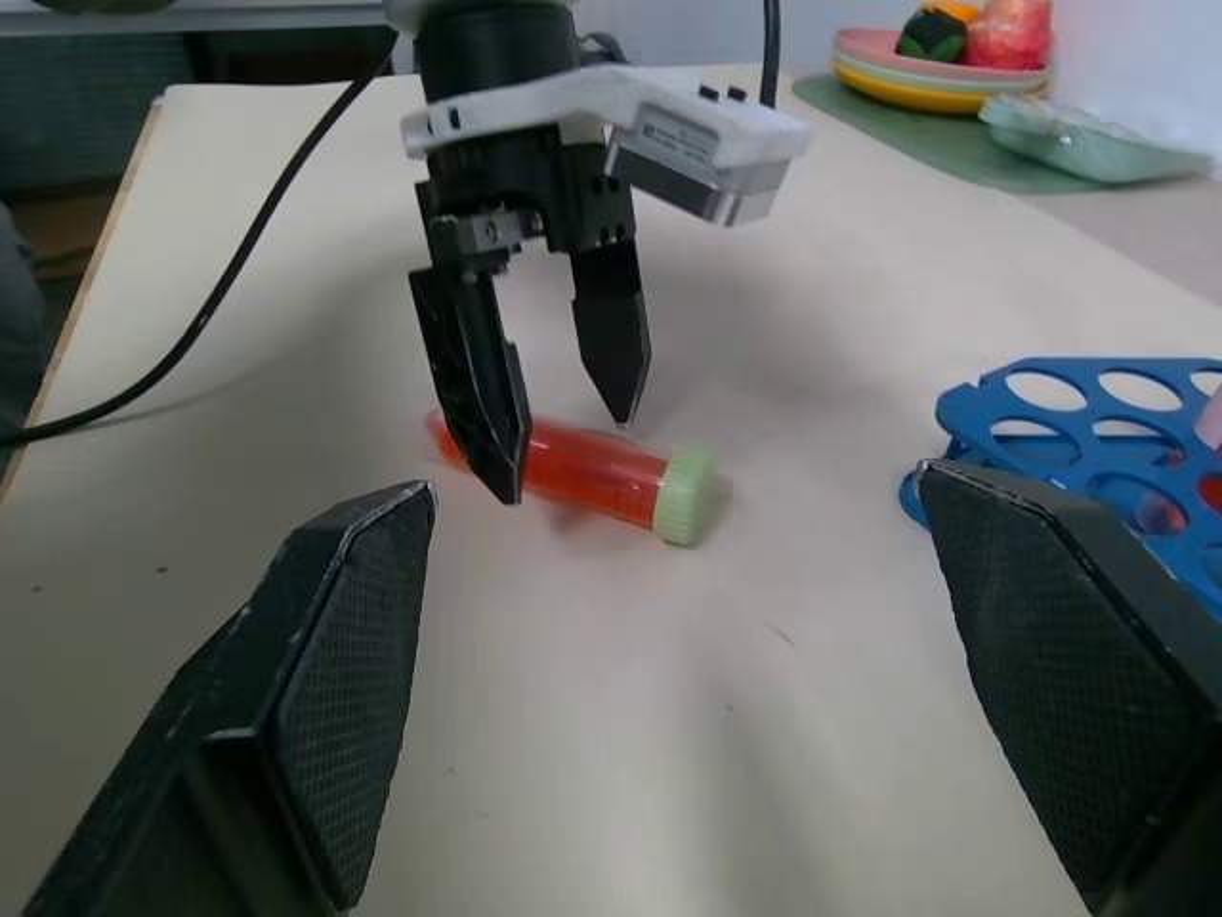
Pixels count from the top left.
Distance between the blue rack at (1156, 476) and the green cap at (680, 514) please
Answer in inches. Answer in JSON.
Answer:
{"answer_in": 6}
